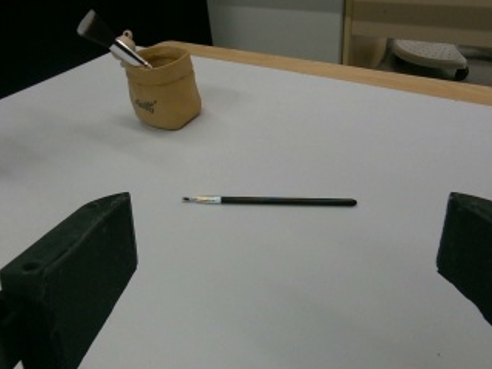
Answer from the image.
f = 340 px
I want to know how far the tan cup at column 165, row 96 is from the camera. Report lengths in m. About 0.370 m from the camera.
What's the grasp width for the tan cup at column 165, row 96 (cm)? Probably around 7.6 cm.
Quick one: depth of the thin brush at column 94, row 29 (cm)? Maybe 31.8 cm.
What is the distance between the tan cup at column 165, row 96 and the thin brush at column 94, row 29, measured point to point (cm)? Best guess: 9.0 cm.
